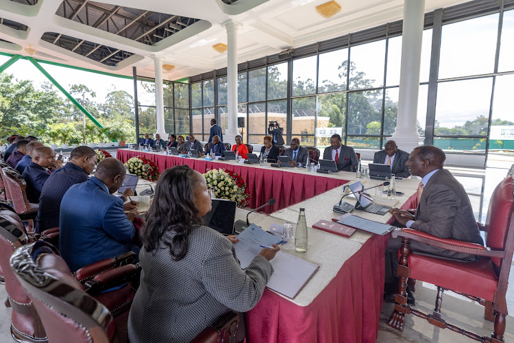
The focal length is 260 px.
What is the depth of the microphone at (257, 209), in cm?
158.7
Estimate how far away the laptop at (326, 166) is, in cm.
397.9
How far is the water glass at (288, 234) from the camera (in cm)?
145.8
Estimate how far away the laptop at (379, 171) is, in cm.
349.6
